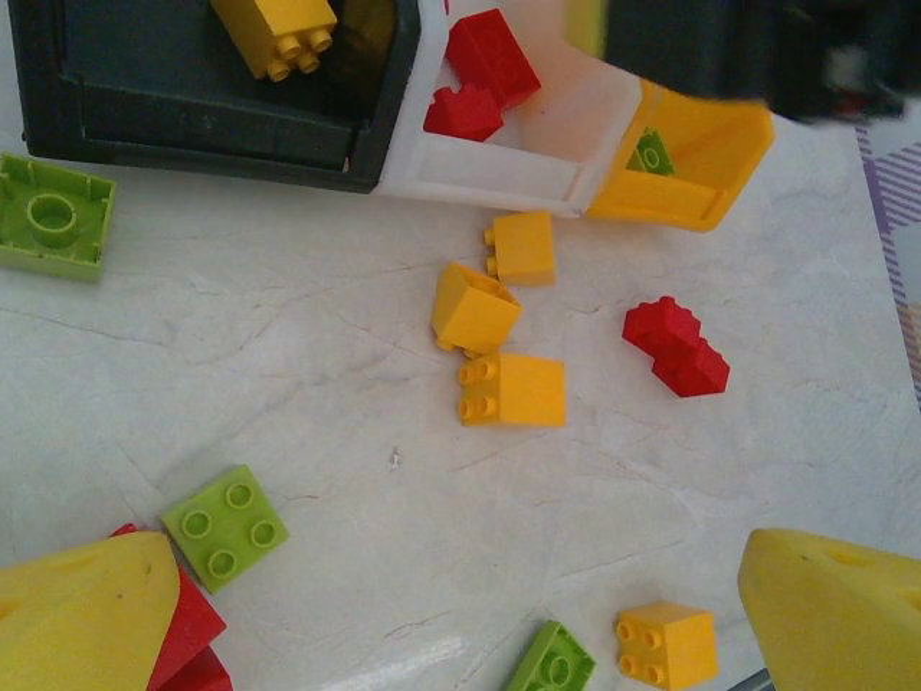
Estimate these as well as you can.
Prompt: A tool is carried from the green lego at (x=55, y=209) straight over to the green brick at (x=554, y=662). Does it head right or left in the picture?
Response: right

Prompt: Which of the green brick at (x=554, y=662) or the green lego at (x=55, y=209) would a right-to-left scan of the image pass over first?
Response: the green brick

Prompt: Using screen coordinates where y increases downward, is the dy needed to move a cursor from the green lego at (x=55, y=209) to the green brick at (x=554, y=662) negative or positive?
Response: positive

Prompt: If objects in the photo were listed from top to bottom, which of the green brick at (x=554, y=662) or the green lego at (x=55, y=209) would come earlier?
Response: the green lego

